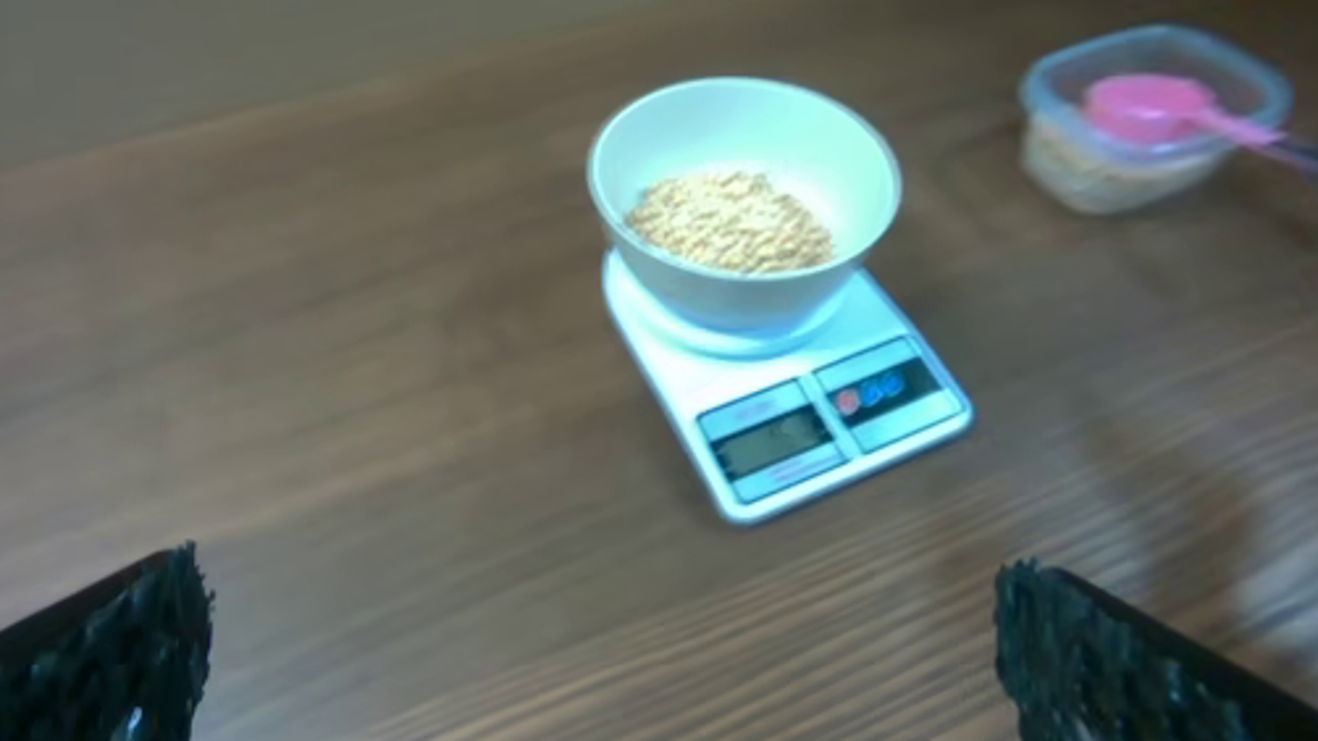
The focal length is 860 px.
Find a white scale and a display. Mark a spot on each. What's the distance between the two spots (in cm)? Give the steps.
White scale: pixel (812, 403), depth ≈ 46.3 cm
Display: pixel (754, 450), depth ≈ 44.6 cm
Offset in the image plane ≈ 4.1 cm
Depth offset = 46.3 - 44.6 = 1.7 cm
Straight-line distance = sqrt(offset in the image plane^2 + depth offset^2) = sqrt(4.1^2 + 1.7^2) = 4.4 cm
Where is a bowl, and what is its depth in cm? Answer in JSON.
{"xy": [718, 124], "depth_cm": 53.3}
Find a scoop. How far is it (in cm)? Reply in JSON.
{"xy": [1143, 109], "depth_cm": 58.7}
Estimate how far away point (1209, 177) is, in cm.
60.8
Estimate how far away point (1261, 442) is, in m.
0.467
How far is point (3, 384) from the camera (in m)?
0.500
